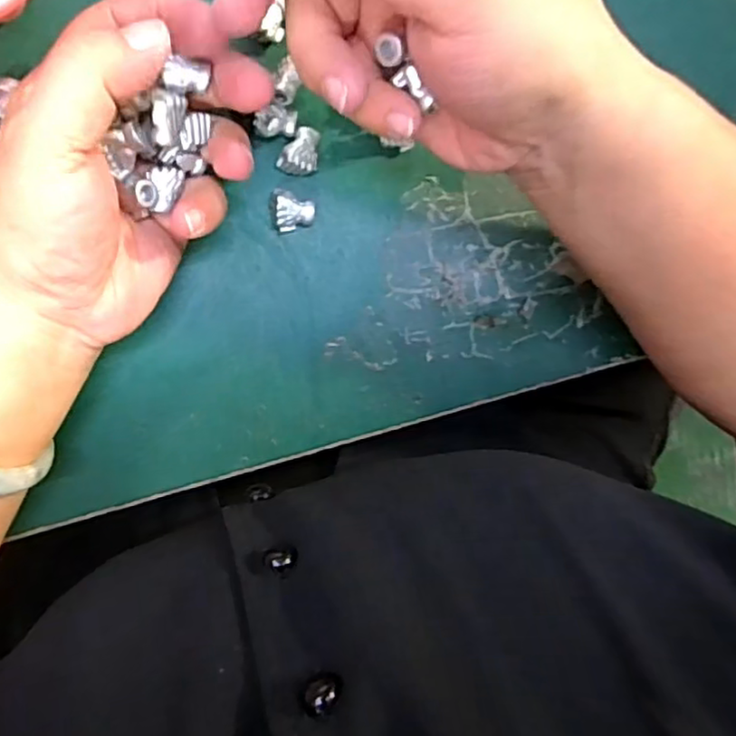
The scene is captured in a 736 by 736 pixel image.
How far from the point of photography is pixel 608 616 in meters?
0.190

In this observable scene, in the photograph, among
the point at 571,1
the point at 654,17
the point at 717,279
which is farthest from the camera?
the point at 654,17

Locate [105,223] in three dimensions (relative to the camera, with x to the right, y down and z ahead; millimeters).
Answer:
(-83, -45, 198)

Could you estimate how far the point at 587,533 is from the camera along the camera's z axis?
0.710 feet

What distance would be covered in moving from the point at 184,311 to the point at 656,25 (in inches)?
9.63

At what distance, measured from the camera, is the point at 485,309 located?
0.300 m

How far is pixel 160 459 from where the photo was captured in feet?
0.895

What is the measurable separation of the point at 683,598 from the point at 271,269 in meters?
0.190

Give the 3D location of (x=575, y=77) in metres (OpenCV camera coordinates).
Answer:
(0.057, -0.082, 0.202)

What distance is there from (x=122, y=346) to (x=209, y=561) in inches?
4.15

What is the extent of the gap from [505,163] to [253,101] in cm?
8.8

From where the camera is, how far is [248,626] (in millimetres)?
186

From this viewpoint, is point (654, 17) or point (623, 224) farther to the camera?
point (654, 17)

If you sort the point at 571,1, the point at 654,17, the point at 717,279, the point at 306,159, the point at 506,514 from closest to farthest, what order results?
the point at 571,1 → the point at 506,514 → the point at 717,279 → the point at 306,159 → the point at 654,17

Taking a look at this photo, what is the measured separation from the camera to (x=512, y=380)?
306mm

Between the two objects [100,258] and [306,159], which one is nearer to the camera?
[100,258]

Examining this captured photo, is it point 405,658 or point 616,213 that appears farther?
point 616,213

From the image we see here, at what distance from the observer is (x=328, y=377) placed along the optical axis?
0.946ft

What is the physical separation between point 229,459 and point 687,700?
0.603 feet

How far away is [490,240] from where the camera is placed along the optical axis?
0.981ft

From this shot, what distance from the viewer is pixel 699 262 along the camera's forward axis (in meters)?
0.242

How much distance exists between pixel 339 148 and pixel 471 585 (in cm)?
18.4

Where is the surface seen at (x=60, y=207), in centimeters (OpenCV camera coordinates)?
(-9.0, -4.7, 18.4)
